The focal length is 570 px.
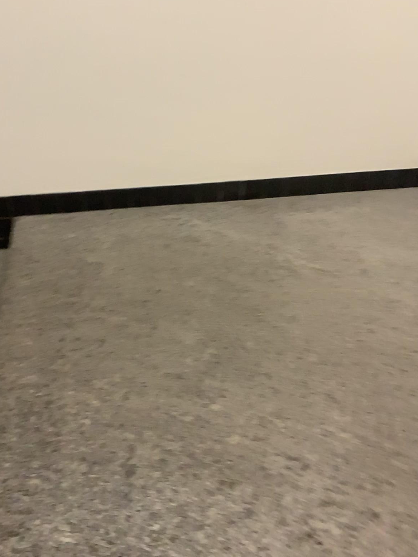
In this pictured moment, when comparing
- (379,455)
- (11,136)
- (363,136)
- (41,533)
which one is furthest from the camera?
(363,136)

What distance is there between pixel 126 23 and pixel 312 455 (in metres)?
1.55

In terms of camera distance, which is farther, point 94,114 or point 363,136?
point 363,136

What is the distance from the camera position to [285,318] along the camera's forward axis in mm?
1923

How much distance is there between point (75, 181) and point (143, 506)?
4.59 feet

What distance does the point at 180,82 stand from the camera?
2.17 meters

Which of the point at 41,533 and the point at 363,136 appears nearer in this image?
the point at 41,533

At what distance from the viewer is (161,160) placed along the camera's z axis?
237 centimetres

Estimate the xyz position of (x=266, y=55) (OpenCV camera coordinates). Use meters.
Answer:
(0.22, -0.85, 2.16)

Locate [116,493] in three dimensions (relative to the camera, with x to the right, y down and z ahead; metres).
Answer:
(-0.23, 0.53, 1.42)

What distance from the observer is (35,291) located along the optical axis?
199cm

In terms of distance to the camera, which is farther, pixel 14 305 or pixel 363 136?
pixel 363 136

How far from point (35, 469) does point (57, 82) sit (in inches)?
53.3

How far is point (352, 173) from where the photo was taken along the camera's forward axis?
2.59 meters

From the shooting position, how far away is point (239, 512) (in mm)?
1396

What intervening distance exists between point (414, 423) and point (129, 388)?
807 mm

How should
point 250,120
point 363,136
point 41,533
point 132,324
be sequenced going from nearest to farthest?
1. point 41,533
2. point 132,324
3. point 250,120
4. point 363,136

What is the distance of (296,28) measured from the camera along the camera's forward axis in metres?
2.12

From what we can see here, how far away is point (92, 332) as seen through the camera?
6.06 feet

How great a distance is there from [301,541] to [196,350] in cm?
65

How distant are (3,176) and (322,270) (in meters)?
1.31

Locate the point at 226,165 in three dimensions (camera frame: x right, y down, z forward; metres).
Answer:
(0.07, -0.48, 2.45)

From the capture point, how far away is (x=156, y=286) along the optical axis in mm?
2033
